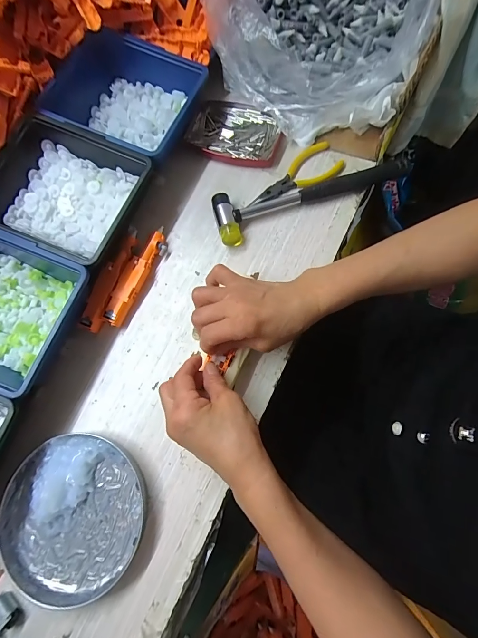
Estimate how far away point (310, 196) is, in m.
0.377
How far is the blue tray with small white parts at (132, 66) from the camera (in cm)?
41.1
